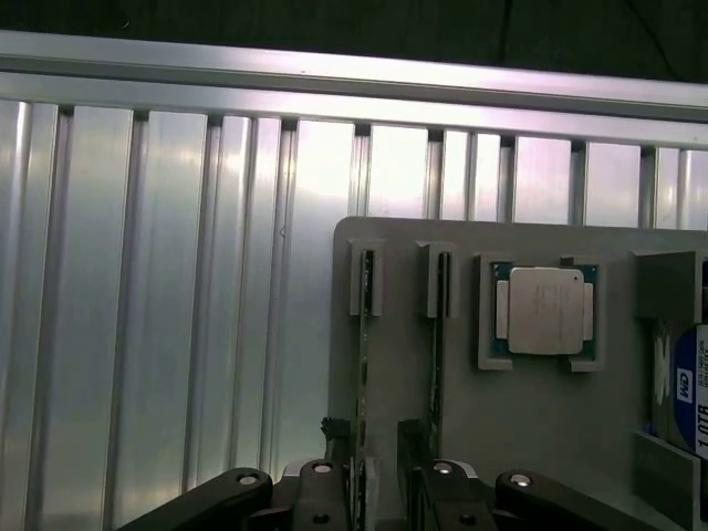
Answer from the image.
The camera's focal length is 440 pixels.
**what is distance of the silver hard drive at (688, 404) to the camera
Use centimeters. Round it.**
20

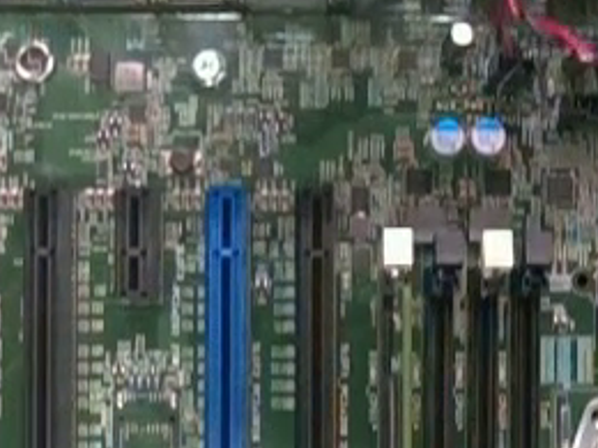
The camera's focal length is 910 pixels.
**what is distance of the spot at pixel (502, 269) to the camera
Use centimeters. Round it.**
20

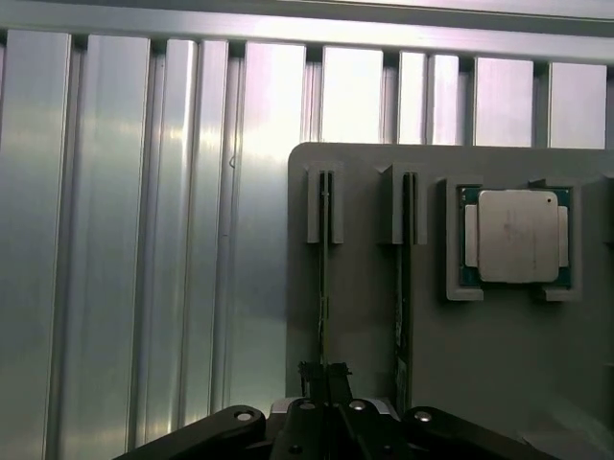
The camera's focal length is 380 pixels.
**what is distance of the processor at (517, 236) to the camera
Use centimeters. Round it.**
17

